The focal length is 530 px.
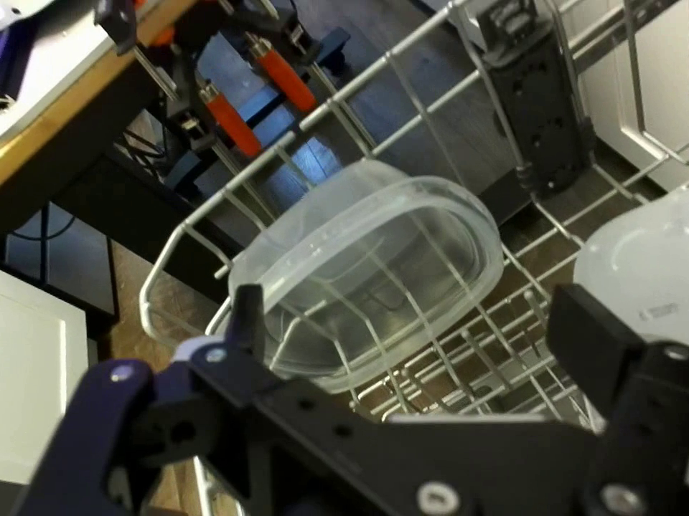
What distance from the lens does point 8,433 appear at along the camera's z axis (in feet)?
3.328

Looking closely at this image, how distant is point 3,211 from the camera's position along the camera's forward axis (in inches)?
19.50

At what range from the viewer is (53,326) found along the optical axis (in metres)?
1.322

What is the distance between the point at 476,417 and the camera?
103 mm

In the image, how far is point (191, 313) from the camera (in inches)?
55.02

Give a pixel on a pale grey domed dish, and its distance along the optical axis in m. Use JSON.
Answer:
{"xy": [681, 266], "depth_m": 0.259}

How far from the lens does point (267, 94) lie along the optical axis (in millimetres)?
1587

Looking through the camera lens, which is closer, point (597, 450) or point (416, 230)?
point (597, 450)

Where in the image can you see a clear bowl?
(388, 279)

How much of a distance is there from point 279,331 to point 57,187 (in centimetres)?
29.9

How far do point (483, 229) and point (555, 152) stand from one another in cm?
11.7

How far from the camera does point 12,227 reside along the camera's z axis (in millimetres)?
516

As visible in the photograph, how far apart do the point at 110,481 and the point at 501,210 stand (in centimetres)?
94.0

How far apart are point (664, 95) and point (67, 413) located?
780 millimetres

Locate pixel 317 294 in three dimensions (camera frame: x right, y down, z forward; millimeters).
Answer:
(-20, 27, 389)

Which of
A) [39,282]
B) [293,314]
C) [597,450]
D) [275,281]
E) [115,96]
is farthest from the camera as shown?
[39,282]

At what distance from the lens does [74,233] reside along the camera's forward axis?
168.2 cm

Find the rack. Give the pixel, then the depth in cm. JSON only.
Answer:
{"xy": [237, 184], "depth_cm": 31.0}

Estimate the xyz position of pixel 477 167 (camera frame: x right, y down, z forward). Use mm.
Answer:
(266, -183, 1077)

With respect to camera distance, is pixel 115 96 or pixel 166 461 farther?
pixel 115 96
